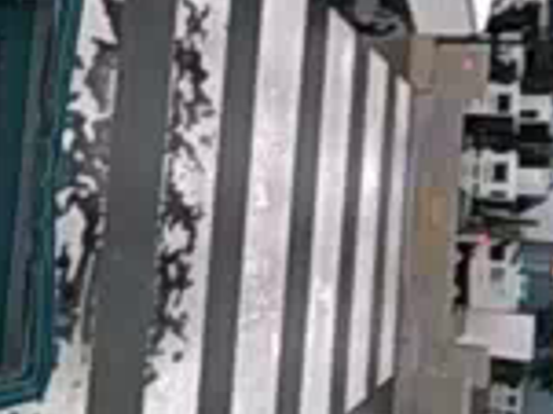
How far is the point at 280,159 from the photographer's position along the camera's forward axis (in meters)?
3.47

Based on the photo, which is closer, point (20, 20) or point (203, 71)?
point (20, 20)

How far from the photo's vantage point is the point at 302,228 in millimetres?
3802

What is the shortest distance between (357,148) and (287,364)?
1.53 meters

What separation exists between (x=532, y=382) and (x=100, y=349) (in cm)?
1224.6

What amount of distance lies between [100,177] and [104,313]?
0.38 metres

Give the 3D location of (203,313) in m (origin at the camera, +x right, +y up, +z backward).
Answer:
(-0.262, -0.367, -2.792)

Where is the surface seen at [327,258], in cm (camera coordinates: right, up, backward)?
(26.1, -26.7, -430.5)

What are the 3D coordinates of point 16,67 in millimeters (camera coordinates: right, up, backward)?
(-124, 66, -367)

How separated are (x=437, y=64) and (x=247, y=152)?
12.526 feet

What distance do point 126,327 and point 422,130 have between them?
15.932ft

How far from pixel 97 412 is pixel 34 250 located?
1.92 m

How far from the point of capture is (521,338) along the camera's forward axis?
10.55 m

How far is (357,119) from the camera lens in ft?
15.41

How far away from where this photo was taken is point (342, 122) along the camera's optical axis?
14.439ft

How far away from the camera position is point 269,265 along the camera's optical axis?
11.233 ft

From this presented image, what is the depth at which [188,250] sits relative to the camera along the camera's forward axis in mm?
2645

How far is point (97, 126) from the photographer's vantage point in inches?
80.71

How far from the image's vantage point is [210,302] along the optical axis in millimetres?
2854
